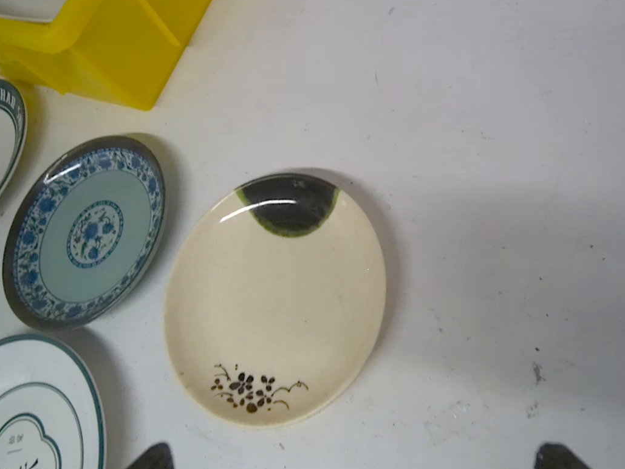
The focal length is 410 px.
Would the yellow bin near 140,28 be right of centre in a horizontally flipped copy of this image?
A: yes B: no

A: yes

Pulling the teal plate near 85,229 to centre it in the picture: is the leading edge its right or left side?
A: left B: right

B: right

